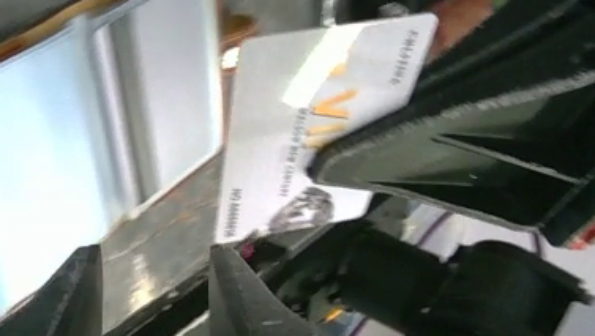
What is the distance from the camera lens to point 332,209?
0.236m

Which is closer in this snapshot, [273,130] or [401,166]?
[273,130]

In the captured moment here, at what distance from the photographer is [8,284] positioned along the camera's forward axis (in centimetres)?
24.0

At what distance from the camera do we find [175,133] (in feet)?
0.963

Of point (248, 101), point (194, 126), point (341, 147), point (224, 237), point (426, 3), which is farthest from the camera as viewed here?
point (426, 3)

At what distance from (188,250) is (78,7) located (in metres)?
0.156

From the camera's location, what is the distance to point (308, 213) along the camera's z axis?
0.234m

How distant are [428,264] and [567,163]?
27.2 centimetres

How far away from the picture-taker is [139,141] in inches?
10.77

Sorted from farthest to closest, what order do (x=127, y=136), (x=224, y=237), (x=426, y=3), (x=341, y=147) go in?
(x=426, y=3)
(x=127, y=136)
(x=224, y=237)
(x=341, y=147)

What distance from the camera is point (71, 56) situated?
232 mm

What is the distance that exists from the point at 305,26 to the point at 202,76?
0.100m

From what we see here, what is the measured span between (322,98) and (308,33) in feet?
0.080

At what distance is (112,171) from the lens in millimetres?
266

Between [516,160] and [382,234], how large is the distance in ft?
0.986

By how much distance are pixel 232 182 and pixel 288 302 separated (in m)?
0.265

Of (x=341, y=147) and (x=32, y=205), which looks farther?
(x=32, y=205)

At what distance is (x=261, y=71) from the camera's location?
0.587ft

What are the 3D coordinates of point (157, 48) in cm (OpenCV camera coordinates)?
(-5.5, -4.7, 26.4)

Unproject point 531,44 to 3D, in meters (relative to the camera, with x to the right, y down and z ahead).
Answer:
(0.064, -0.035, 0.208)

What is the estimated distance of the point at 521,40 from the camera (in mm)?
210

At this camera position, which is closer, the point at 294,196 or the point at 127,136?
the point at 294,196

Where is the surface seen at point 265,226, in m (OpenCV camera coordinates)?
(-0.011, 0.020, 0.232)
